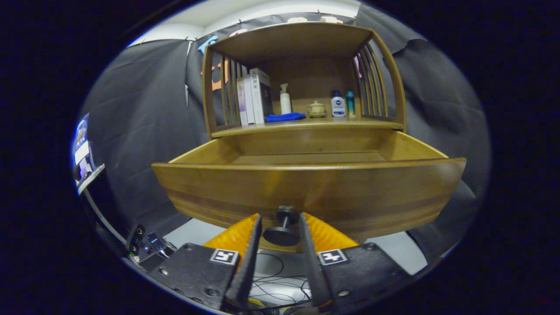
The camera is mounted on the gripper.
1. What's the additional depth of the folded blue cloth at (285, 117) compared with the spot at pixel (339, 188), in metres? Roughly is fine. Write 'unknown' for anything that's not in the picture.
0.41 m
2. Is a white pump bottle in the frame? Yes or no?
Yes
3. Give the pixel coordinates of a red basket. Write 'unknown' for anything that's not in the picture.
unknown
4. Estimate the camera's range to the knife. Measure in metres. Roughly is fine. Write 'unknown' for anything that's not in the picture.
unknown
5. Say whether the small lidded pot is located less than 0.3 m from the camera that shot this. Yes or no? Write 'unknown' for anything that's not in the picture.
No
